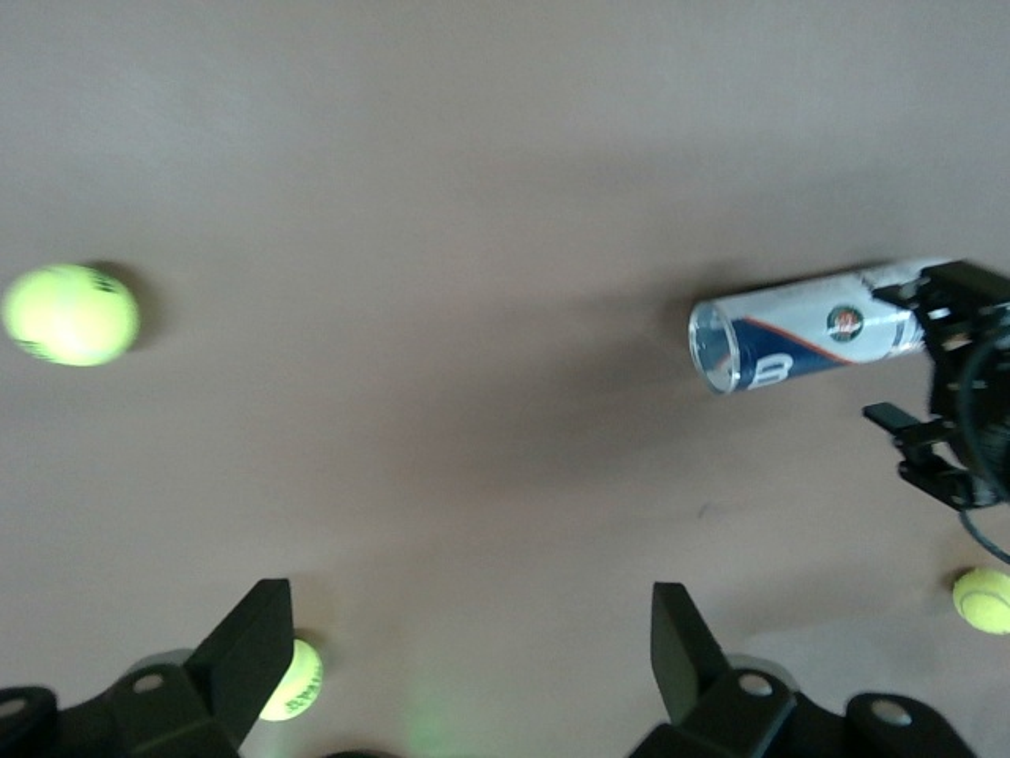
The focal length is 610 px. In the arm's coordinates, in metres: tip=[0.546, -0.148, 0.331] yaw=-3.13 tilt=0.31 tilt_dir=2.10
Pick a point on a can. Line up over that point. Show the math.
Can: at (805, 326)
Going straight down, the gripper lands at: (426, 315)
Error right in the picture ≈ 0.274 m
Error up in the picture ≈ -0.005 m
Picture right, in the arm's axes = (cos(yaw), sin(yaw)) = (cos(-3.13), sin(-3.13)) = (-1.000, -0.012)
Picture up, in the arm's axes = (-sin(yaw), cos(yaw)) = (0.012, -1.000)
Move = error right × picture right + error up × picture up = 0.274 × (-1.000, -0.012) + (-0.005) × (0.012, -1.000) = (-0.274, 0.002) m
New position = tip + move = (0.546, -0.148) + (-0.274, 0.002) = (0.272, -0.146) m
Distance to move = √((-0.274)² + 0.002²) = 0.274 m
Lined up before moving (within 0.02 m)? 0.274 ≥ 0.02, so no
